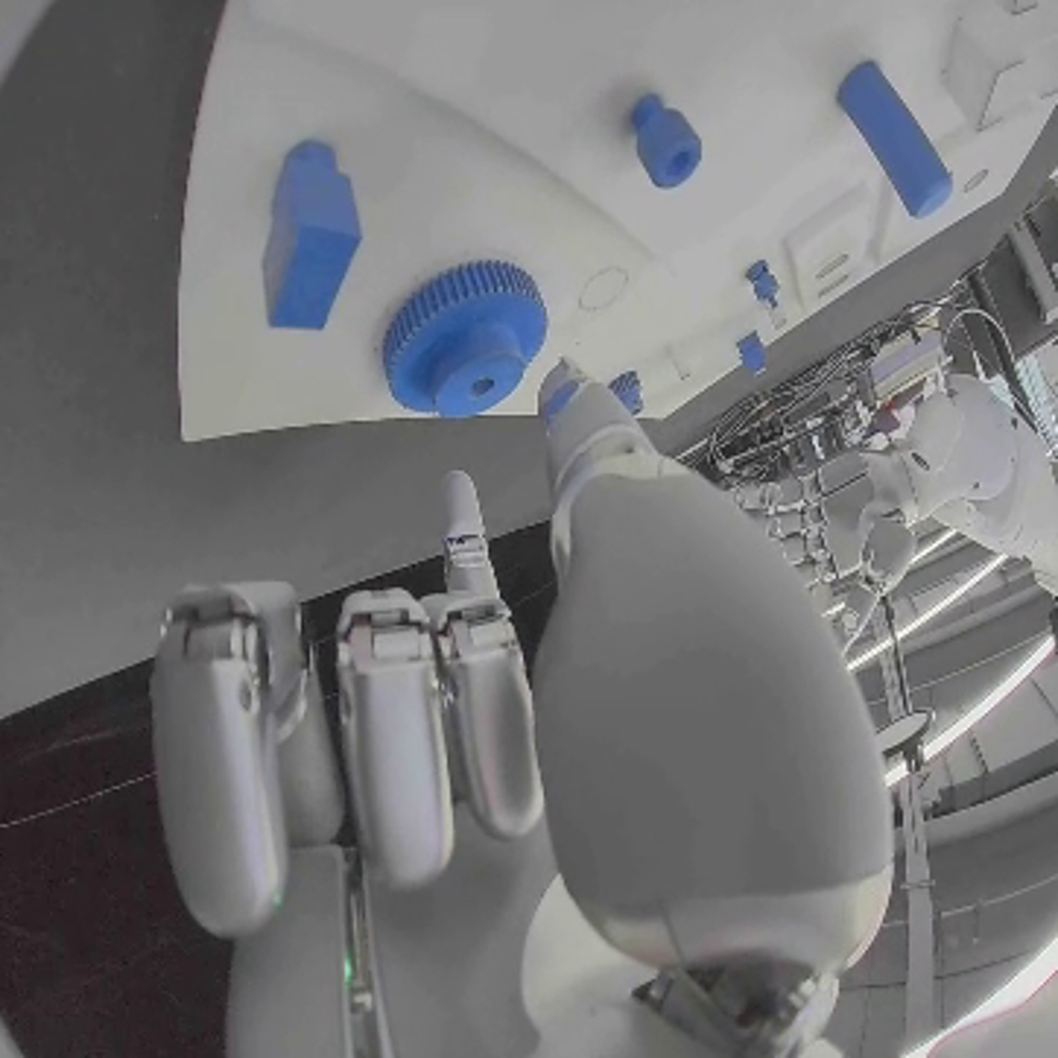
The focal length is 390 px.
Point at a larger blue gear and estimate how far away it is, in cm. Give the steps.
Location: (469, 331)
Endpoints: (389, 379), (541, 303)
Size in the image = sqrt((541 - 389)^2 + (379 - 303)^2) = 170 px
Physical size: about 5.4 cm
Distance from the camera = focal length * physical size / size in the image = 390 * 5.4 / 170 = 12.4 cm
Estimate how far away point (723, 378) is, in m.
0.376
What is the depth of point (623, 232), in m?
0.124
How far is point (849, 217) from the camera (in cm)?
14.4
